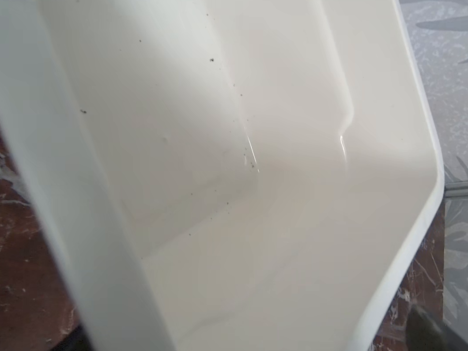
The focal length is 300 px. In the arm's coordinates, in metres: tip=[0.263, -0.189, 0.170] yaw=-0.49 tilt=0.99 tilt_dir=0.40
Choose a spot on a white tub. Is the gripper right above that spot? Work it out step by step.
White tub: at (182, 30)
Where the gripper would land: (95, 276)
Error right in the picture ≈ 0.051 m
Error up in the picture ≈ 0.205 m
Picture right, in the arm's axes = (cos(yaw), sin(yaw)) = (cos(-0.49), sin(-0.49)) = (0.882, -0.471)
Picture up, in the arm's axes = (-sin(yaw), cos(yaw)) = (0.471, 0.882)
Move = error right × picture right + error up × picture up = 0.051 × (0.882, -0.471) + 0.205 × (0.471, 0.882) = (0.142, 0.157) m
Target = tip + move = (0.263, -0.189) + (0.142, 0.157) = (0.405, -0.032) m
Distance to move = √(0.142² + 0.157²) = 0.212 m
Lined up (within 0.02 m)? 0.212 ≥ 0.02, so no
